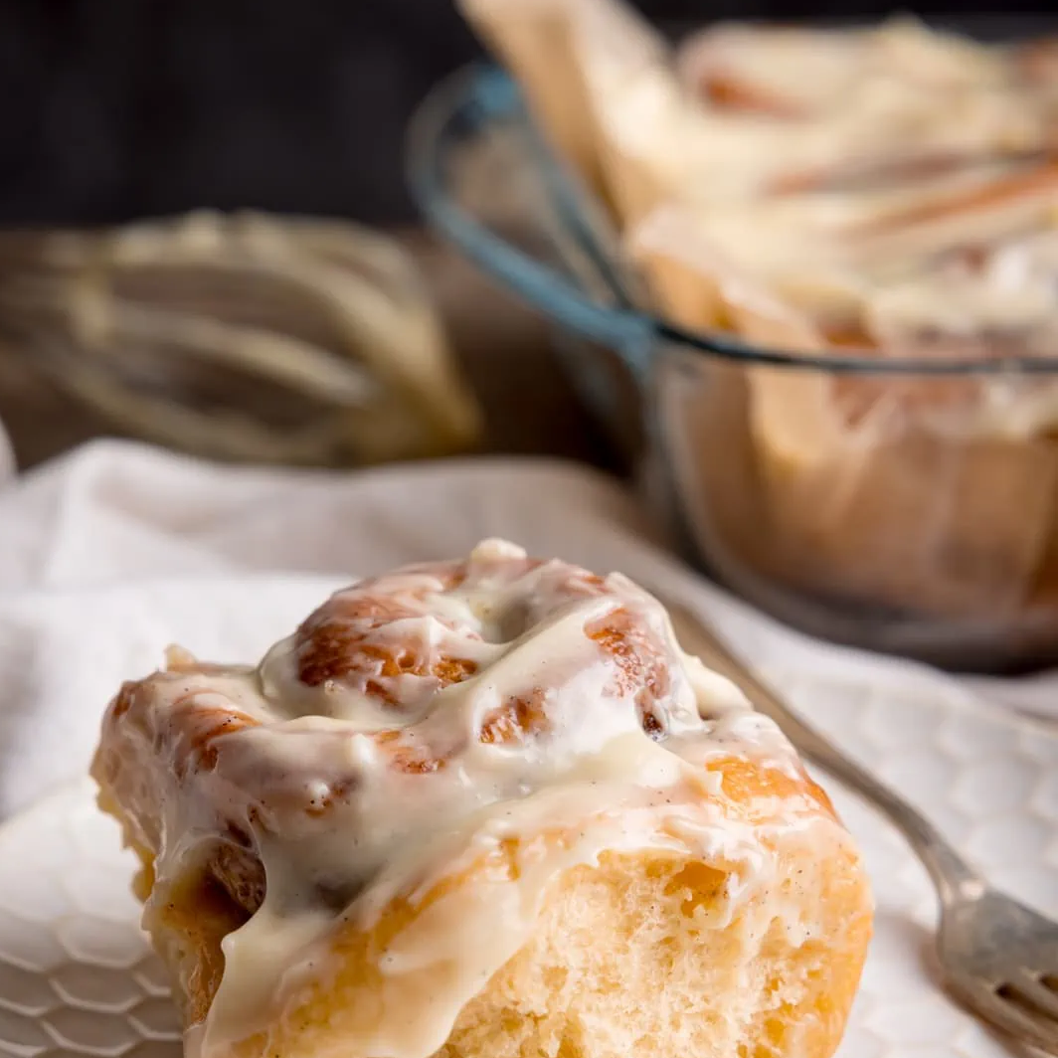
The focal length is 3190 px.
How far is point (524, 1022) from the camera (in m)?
0.371
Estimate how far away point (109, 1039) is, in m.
0.402
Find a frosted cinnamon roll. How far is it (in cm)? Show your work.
Position in the image: (486, 884)
Endpoints: (99, 750), (845, 1012)
Size in the image = √((845 − 99)² + (1012 − 750)²) = 791 px
True size ≈ 9.3 cm
Depth = focal length × true size / size in the image = 3190 × 9.3 / 791 = 37.5 cm
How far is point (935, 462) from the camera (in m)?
0.528
